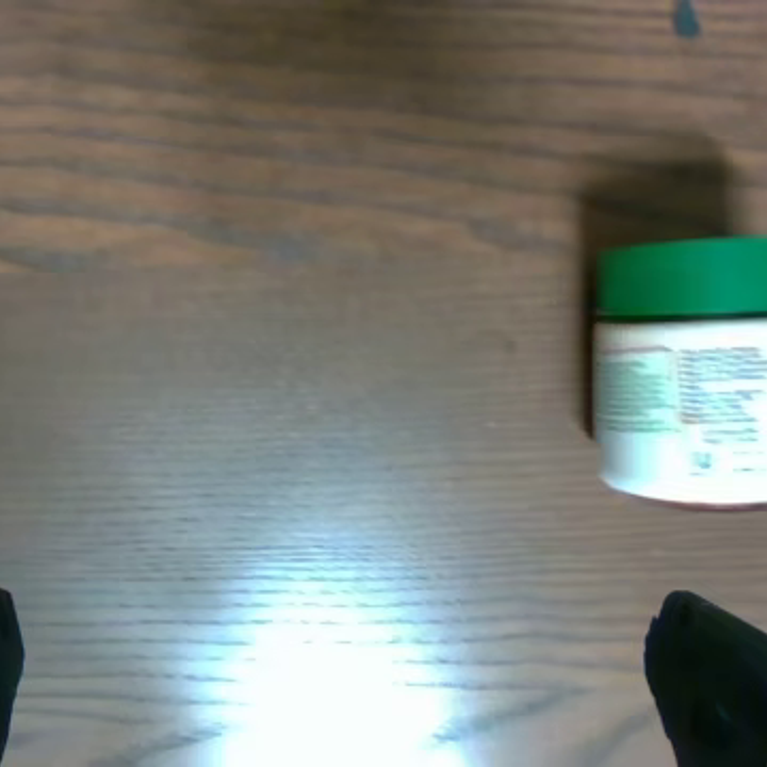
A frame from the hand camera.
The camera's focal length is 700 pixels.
From the wrist camera view, how far is the green ribbed-cap Knorr jar at column 704, row 329 from the fingertips (centimeters)? 16.3 cm
Figure out the distance from the fingertips to the green lid. Measure in centimeters. 17.2 cm
